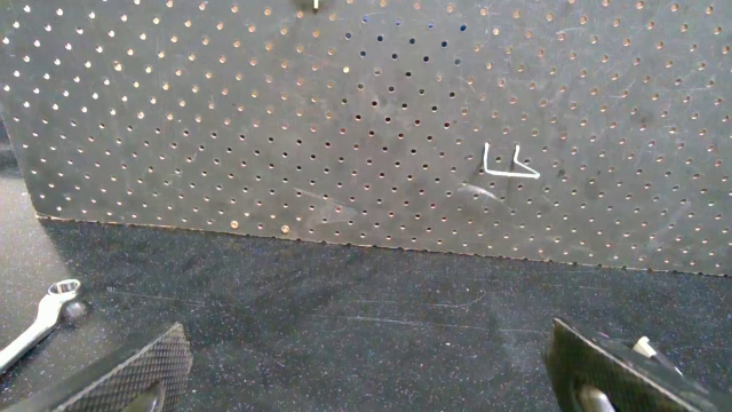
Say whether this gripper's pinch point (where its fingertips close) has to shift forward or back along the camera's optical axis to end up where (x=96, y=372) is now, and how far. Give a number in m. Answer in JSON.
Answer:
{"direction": "back", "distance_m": 0.024}

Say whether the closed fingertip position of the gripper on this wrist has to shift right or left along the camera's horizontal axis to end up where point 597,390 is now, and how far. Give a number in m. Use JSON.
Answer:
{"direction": "right", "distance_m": 0.046}

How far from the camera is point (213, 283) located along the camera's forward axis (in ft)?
1.056

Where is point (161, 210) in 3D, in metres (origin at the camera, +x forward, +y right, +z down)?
(0.375, -0.199, 0.003)

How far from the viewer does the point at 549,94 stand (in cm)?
30.8

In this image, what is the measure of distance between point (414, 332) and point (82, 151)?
1.141ft

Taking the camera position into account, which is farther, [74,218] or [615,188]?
[74,218]

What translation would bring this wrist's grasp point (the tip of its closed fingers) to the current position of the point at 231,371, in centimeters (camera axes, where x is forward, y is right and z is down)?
(15.5, -8.6, 7.6)

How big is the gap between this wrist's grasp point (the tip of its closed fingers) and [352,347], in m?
0.191

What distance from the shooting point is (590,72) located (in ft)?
0.982

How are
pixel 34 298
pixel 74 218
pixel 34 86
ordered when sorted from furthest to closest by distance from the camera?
pixel 74 218, pixel 34 86, pixel 34 298

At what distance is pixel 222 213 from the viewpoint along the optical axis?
373 mm

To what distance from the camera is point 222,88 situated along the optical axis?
319mm

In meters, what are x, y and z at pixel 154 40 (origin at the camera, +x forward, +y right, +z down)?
(0.305, -0.168, -0.138)

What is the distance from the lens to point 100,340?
0.264 metres

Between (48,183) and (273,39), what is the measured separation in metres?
0.276

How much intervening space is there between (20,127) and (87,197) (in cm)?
8.2

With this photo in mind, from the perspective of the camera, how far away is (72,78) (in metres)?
0.321

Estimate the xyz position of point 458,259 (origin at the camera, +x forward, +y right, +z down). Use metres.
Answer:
(0.374, 0.101, 0.052)

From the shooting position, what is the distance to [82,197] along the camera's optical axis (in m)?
0.373

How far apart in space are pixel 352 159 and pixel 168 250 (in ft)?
0.646

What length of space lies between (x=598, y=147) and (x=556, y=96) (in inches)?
2.49

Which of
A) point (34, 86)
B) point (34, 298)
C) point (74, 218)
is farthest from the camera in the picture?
point (74, 218)

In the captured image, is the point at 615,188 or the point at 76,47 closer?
the point at 76,47

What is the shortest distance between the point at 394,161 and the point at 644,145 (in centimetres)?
22.0

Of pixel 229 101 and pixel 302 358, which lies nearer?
pixel 302 358

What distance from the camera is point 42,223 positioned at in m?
0.377
